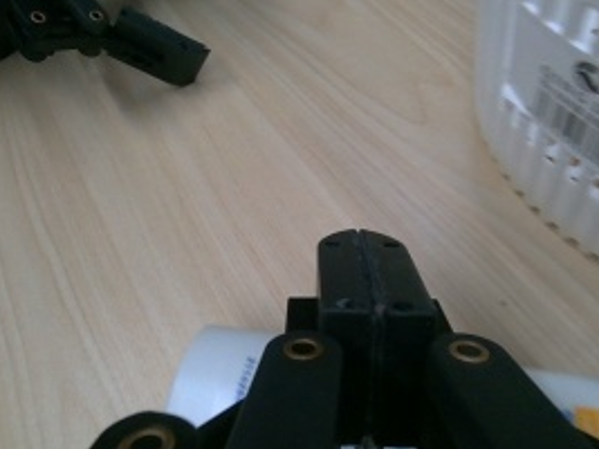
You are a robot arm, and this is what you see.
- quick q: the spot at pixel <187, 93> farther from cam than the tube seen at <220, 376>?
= yes
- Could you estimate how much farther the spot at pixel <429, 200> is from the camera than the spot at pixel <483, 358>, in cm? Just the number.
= 11.0
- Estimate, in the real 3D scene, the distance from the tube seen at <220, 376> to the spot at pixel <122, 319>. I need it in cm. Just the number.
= 7.3
